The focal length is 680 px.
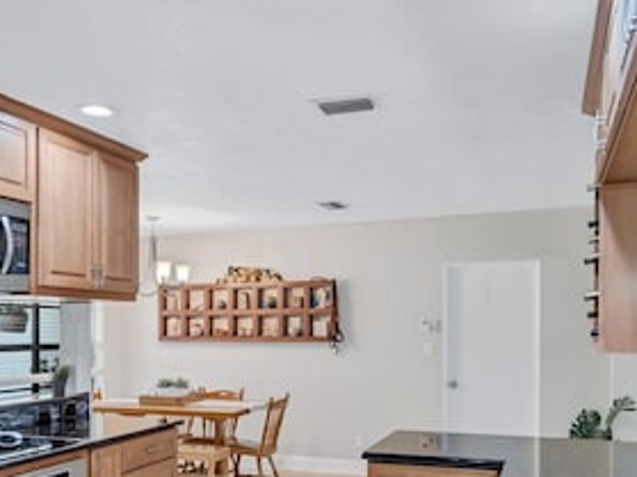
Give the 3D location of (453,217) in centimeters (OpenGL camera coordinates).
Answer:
(118, 15, -611)

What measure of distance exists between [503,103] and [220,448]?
10.8ft

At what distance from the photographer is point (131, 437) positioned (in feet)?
10.7

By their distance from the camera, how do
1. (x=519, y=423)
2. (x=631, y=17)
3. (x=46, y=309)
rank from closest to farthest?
(x=631, y=17)
(x=46, y=309)
(x=519, y=423)

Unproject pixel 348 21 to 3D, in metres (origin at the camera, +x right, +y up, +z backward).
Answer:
(0.09, 0.68, -2.33)

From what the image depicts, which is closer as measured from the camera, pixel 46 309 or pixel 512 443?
pixel 512 443

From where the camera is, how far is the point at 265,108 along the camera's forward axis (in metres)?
3.18

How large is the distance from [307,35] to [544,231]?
396 centimetres

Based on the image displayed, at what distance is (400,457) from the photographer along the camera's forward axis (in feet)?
8.60

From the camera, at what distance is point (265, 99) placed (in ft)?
10.0

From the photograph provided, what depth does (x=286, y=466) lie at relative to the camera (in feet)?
20.7

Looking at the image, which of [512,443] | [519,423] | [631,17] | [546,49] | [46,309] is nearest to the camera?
[631,17]

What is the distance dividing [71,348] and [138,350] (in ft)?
11.5

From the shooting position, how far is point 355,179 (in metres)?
4.59

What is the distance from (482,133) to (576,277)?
260 centimetres

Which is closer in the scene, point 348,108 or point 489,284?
point 348,108

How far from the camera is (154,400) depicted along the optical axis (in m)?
5.34

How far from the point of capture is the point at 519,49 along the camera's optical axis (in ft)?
8.33

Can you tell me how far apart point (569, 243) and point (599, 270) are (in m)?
3.12

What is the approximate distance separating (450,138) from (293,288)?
3081 mm

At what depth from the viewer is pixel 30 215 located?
3.14 metres

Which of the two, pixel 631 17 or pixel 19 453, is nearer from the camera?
pixel 631 17

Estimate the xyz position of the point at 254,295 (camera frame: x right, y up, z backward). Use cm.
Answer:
(-62, -57, -660)
